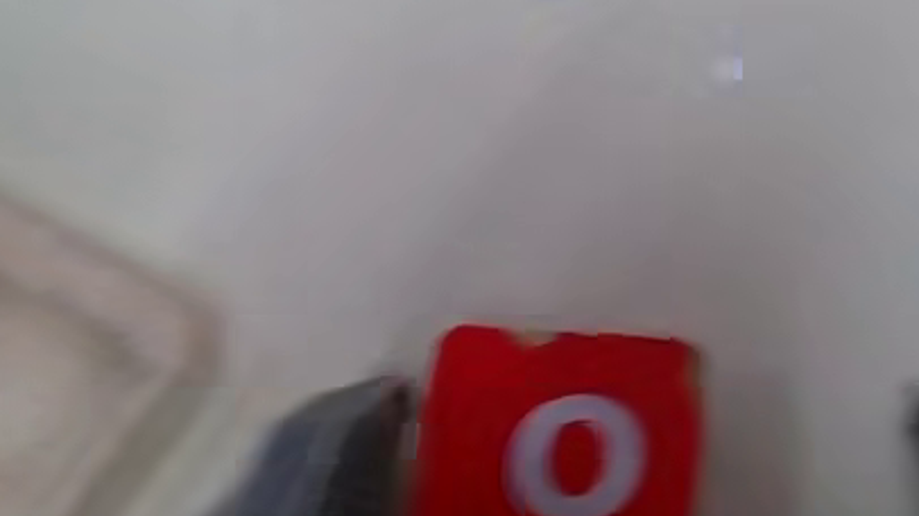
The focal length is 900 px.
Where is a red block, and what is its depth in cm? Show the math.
Position in the image: (557, 440)
Edges: (417, 459), (694, 485)
Size in pixels = sqrt((694 - 417)**2 + (485 - 459)**2) = 278 px
Physical size ~ 2.9 cm
Distance = focal length * physical size / size in pixels = 900 * 2.9 / 278 = 9.4 cm
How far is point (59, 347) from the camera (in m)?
0.113
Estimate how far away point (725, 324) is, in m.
0.108
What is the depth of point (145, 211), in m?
0.124
